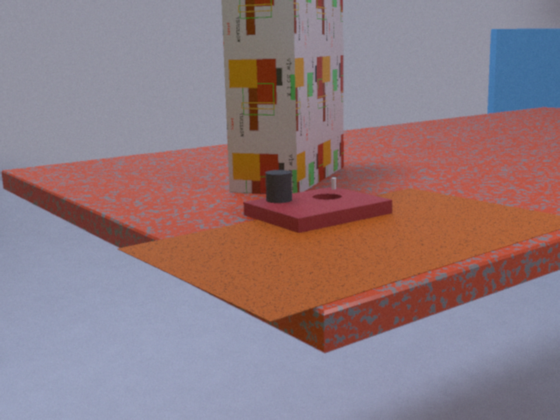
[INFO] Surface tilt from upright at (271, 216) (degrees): 0
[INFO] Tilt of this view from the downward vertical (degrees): 77
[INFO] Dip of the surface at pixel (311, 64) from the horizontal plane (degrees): 90
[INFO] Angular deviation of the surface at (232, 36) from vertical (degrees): 0
